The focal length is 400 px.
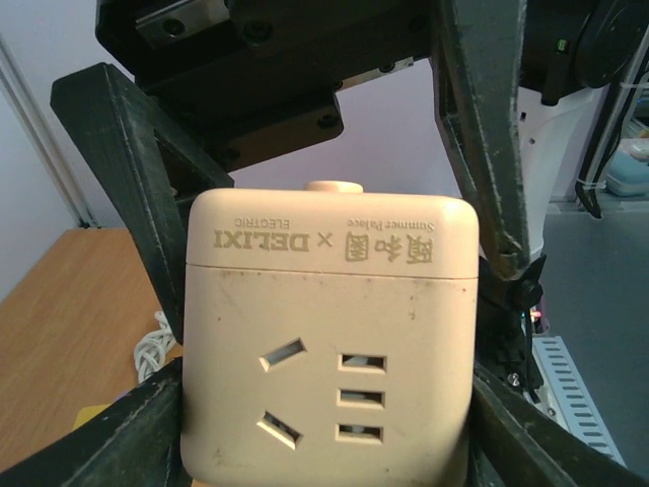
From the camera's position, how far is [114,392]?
1.675 feet

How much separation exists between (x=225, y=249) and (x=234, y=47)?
2.75 inches

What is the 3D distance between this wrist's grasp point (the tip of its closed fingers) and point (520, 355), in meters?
0.48

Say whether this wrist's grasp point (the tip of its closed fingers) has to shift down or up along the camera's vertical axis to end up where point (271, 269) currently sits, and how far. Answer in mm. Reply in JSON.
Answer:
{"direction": "up", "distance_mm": 29}

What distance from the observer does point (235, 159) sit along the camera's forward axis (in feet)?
0.51

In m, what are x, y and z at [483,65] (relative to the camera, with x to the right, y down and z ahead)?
(0.035, -0.038, 0.085)

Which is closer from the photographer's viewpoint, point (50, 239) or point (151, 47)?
point (151, 47)

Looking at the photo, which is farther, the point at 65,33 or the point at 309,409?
the point at 65,33

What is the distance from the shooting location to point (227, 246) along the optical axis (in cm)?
7.4

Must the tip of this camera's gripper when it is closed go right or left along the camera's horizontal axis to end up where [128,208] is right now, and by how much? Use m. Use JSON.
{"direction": "left", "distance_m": 0.048}

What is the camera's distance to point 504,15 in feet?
0.27

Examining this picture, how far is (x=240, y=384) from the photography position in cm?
7.4

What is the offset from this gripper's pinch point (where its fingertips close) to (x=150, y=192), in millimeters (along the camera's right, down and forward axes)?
(-43, -46, 3)

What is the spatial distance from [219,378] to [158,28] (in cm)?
9.7

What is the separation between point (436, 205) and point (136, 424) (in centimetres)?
6.3

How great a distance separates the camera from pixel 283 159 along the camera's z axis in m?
0.74

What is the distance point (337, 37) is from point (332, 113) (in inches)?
1.11

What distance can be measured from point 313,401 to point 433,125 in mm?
692

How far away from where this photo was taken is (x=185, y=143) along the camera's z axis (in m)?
0.13

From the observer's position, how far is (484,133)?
86mm

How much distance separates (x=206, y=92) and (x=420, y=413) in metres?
0.11

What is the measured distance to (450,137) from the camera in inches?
4.65

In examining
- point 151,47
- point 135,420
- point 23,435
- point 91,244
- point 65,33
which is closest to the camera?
point 135,420

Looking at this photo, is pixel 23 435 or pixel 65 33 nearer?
pixel 23 435

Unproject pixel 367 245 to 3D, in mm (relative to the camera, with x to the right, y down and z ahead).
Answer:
(8, 1, 71)

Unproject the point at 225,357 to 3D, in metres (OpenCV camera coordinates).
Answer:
(-0.018, 0.022, 0.074)

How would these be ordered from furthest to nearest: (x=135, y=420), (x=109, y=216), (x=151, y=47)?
(x=109, y=216)
(x=151, y=47)
(x=135, y=420)
